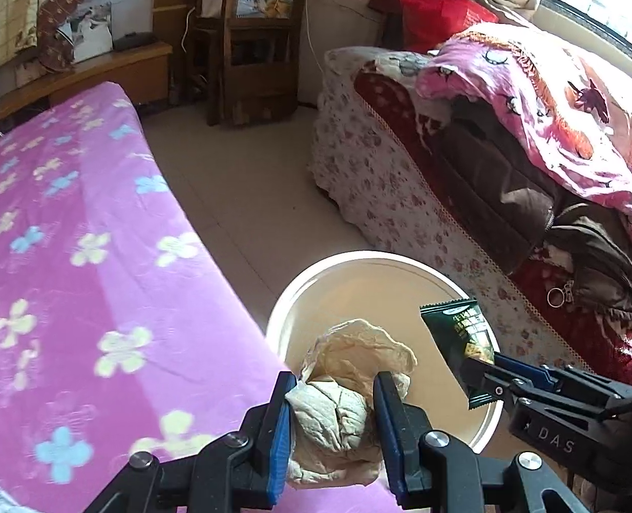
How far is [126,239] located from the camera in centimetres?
22.8

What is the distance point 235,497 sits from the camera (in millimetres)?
54

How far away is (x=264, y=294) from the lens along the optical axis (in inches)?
29.19

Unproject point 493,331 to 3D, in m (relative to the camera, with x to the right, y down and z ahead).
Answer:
(0.382, 0.151, 0.584)

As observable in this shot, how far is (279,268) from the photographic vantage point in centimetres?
80.2

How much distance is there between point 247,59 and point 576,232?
1.415 m

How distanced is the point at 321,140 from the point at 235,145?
18.12 inches

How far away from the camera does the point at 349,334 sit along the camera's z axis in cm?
12.3

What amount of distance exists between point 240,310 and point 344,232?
73.9 centimetres

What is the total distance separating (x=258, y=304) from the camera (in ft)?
2.369

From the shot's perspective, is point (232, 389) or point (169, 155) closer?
point (232, 389)

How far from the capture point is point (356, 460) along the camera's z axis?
0.298ft

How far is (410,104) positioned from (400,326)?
17.58 inches

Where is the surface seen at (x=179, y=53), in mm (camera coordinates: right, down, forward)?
(-691, -1055, 1247)

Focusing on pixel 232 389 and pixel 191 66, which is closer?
pixel 232 389

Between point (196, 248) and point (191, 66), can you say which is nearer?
point (196, 248)

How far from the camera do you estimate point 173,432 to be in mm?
140

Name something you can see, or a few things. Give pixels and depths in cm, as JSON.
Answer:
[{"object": "green snack wrapper", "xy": [463, 331], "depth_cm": 20.7}, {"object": "crumpled beige paper wad", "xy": [340, 410], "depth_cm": 9.8}]
